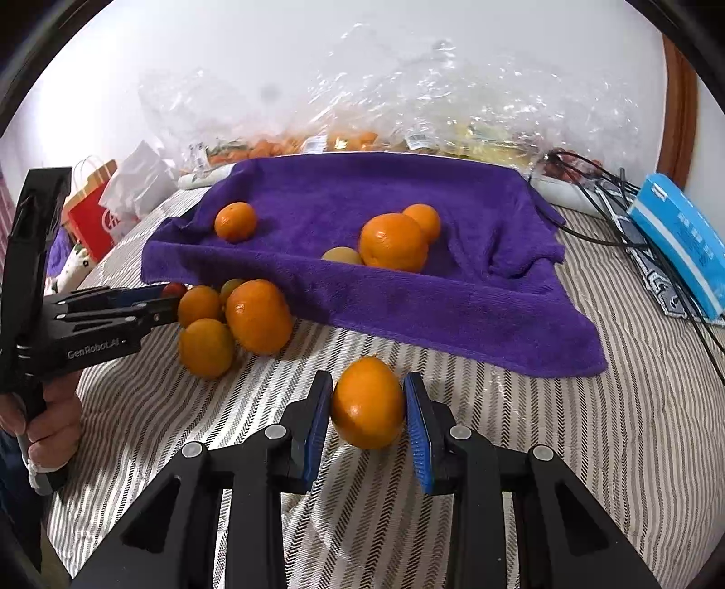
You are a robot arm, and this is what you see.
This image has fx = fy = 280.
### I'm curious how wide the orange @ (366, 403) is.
About 28 mm.

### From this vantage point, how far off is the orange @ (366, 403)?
About 97 mm.

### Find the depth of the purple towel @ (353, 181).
About 297 mm.

